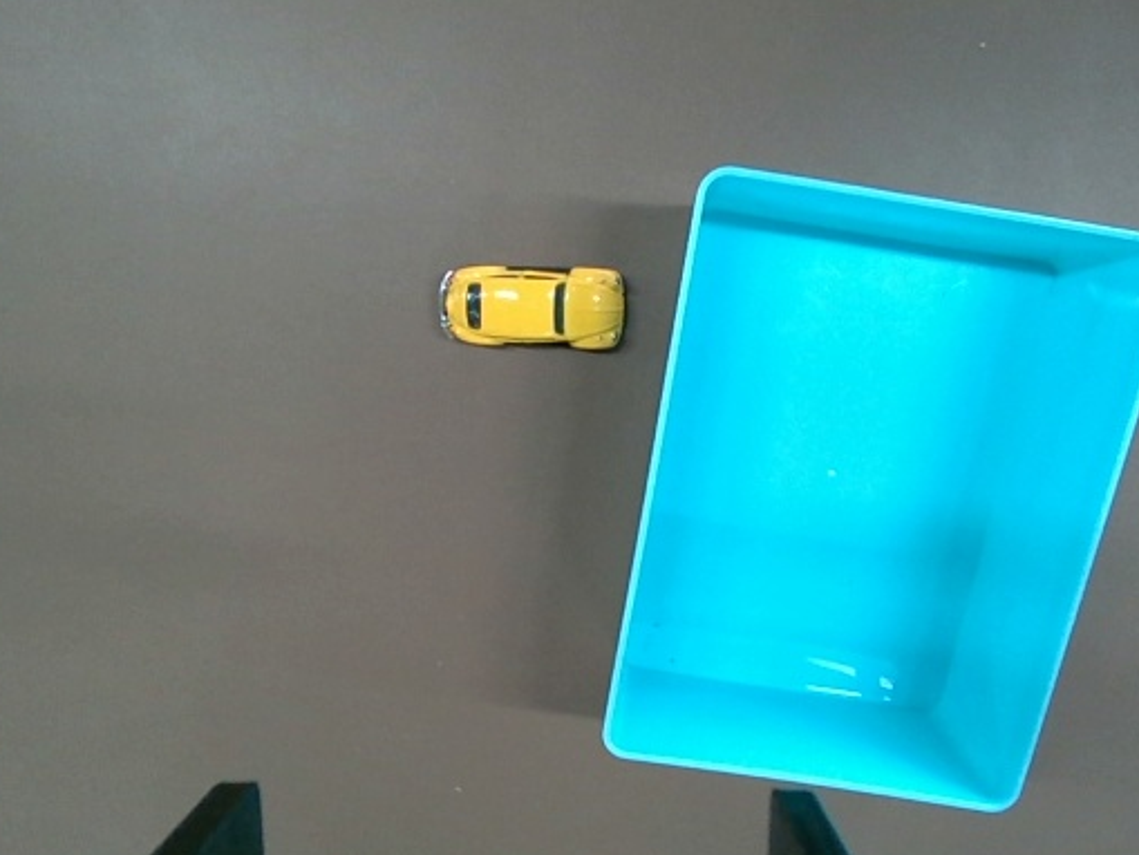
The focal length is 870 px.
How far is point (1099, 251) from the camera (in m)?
0.45
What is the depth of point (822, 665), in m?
0.59
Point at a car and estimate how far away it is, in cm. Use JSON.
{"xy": [531, 307], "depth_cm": 51.0}
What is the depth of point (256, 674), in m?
0.60
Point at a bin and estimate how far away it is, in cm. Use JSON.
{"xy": [842, 468], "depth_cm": 55.7}
